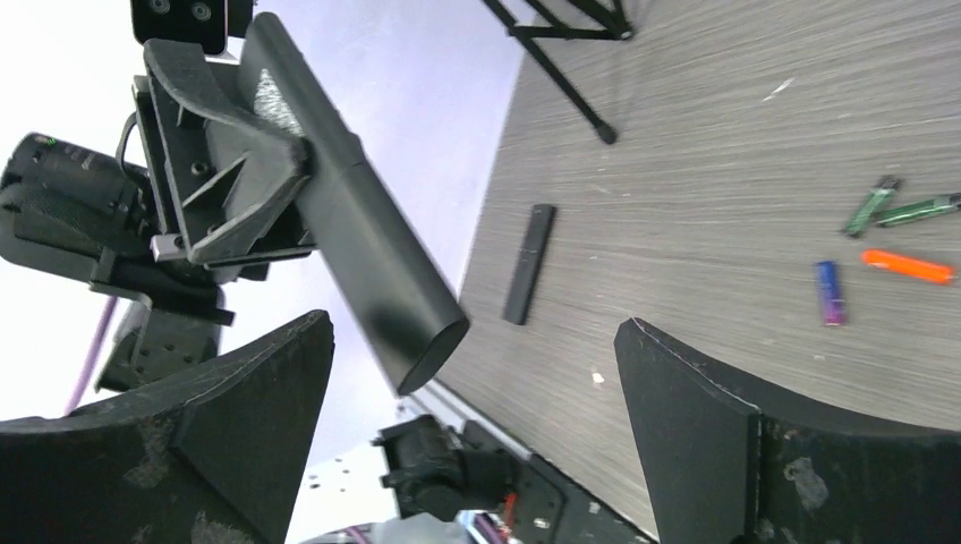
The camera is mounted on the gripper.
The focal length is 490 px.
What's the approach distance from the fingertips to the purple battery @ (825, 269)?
about 12.7 centimeters
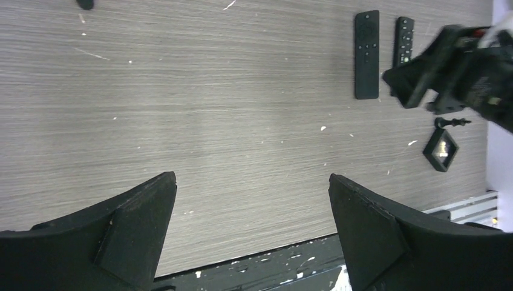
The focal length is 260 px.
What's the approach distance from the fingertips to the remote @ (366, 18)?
about 38.3 centimeters
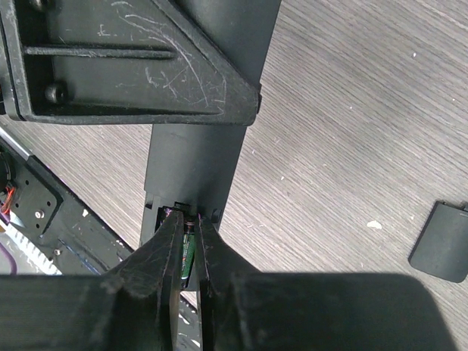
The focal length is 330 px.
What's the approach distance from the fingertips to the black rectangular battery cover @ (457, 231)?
about 4.3 centimeters
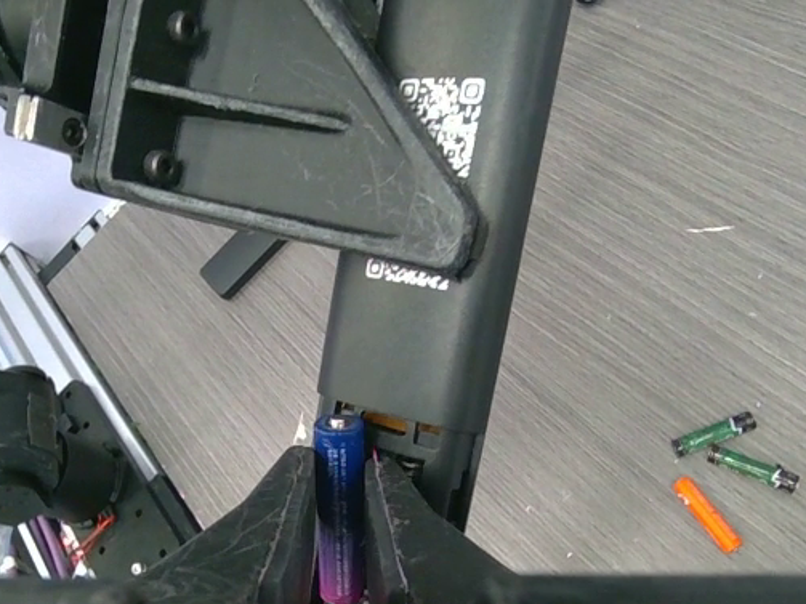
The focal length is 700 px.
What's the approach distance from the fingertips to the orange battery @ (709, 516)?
about 9.5 centimeters
